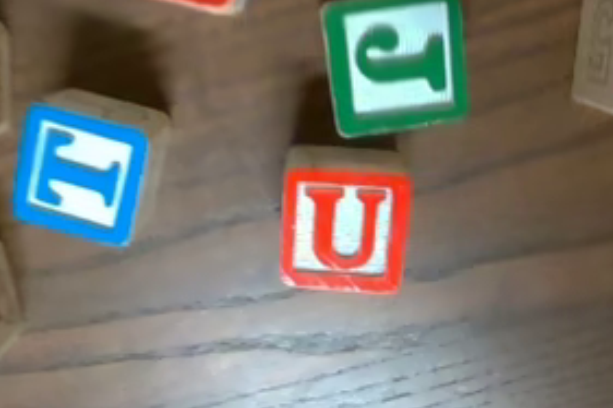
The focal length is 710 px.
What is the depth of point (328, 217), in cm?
17.1
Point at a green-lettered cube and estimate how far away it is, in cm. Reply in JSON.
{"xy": [393, 36], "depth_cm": 15.8}
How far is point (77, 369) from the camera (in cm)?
22.4
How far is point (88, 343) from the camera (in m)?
0.22
